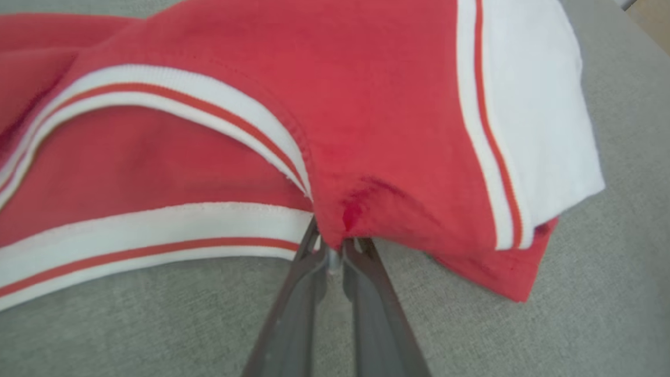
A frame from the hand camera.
Query: Please report the distance between the lens and the garment at pixel (368, 102). Report lengths in centimeters. Number only.
Result: 9.3
Query: What depth would a depth sensor at the camera report for the surface at (171, 333) (centimeters)? Number only.
Result: 10.1
Query: Judge whether the surface at (572, 81) lies more than 6 centimetres away from the camera. Answer yes or no.
Result: yes
